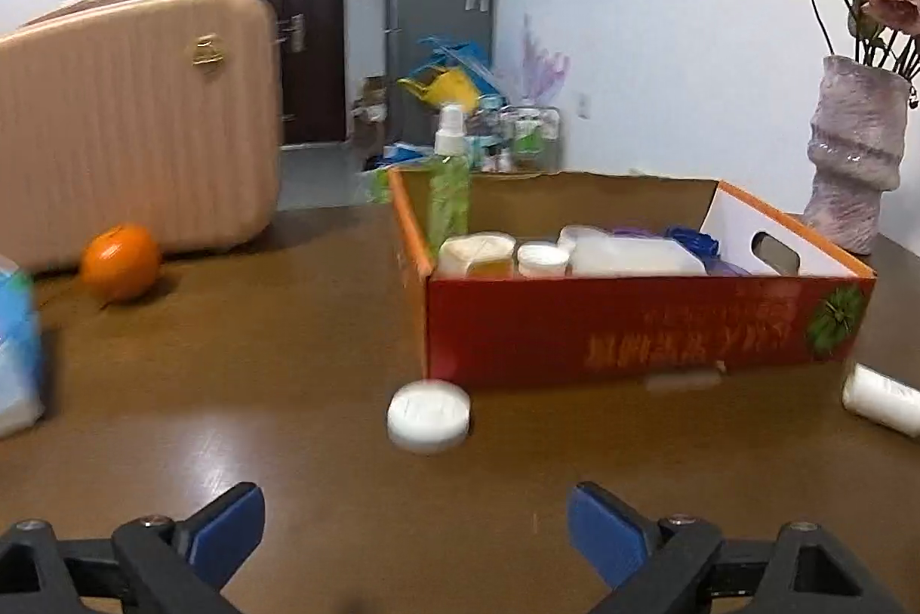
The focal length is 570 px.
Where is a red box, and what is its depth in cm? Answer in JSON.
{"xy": [641, 338], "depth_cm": 29.9}
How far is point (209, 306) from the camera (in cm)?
39.8
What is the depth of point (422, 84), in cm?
259.7
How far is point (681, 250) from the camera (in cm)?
39.1
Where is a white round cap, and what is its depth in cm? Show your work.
Location: (427, 415)
Opposite edges: (386, 416), (470, 416)
Size in the image = 470 - 386 = 84 px
True size ≈ 4.1 cm
Distance = focal length · true size / size in the image = 570 · 4.1 / 84 = 27.8 cm
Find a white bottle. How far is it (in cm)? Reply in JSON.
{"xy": [893, 400], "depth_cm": 25.9}
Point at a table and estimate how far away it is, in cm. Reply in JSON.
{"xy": [286, 452], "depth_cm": 26.7}
